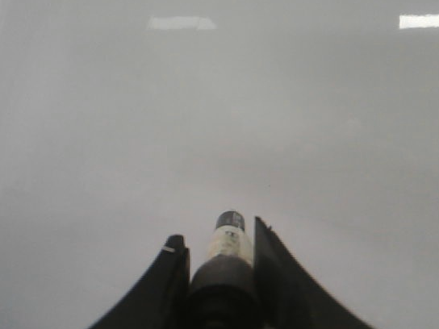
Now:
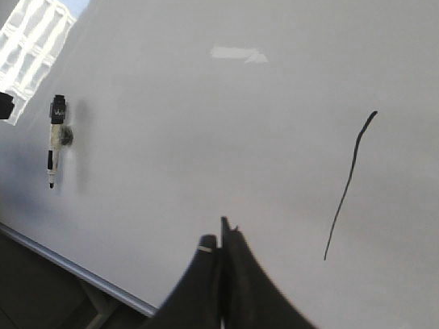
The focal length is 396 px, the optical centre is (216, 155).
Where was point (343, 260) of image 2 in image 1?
out of view
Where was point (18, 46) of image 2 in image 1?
out of view
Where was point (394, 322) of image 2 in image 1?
out of view
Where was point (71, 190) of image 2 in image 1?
out of view
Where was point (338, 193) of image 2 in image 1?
hidden
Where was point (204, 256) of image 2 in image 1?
on the gripper
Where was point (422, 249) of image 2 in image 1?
out of view
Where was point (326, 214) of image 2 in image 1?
hidden
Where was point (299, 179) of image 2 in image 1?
hidden
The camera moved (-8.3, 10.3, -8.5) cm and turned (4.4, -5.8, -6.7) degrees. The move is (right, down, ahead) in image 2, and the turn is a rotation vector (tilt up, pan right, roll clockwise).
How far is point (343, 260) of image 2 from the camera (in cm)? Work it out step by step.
In image 1: out of view, so can't triangulate
Depth by eye ≈ 38.4 cm
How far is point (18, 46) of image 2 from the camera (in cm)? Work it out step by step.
In image 1: out of view, so can't triangulate
Depth by eye ≈ 63.7 cm
